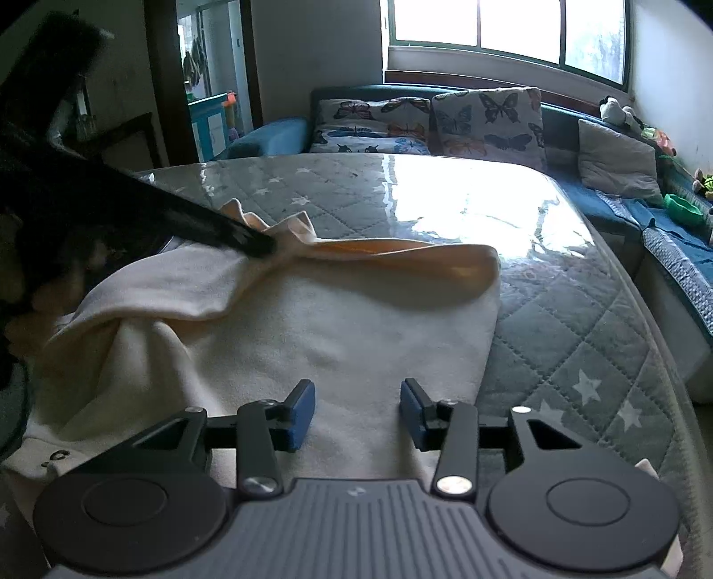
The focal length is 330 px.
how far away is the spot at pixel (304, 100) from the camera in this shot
71.4 inches
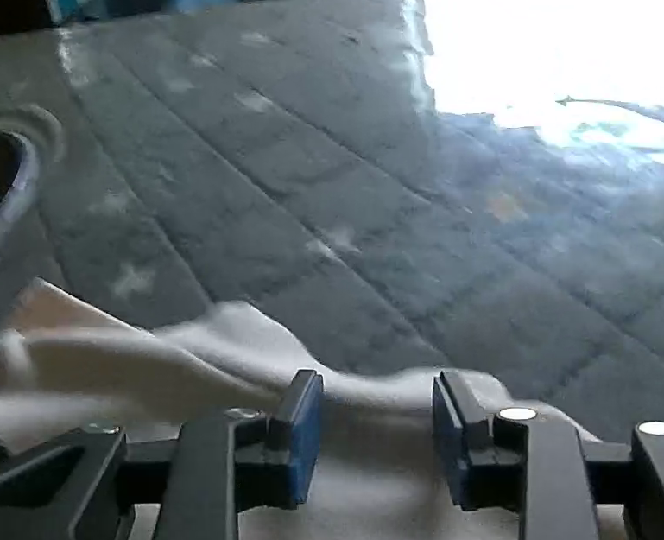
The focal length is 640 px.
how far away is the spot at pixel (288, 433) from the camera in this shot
3.9 inches
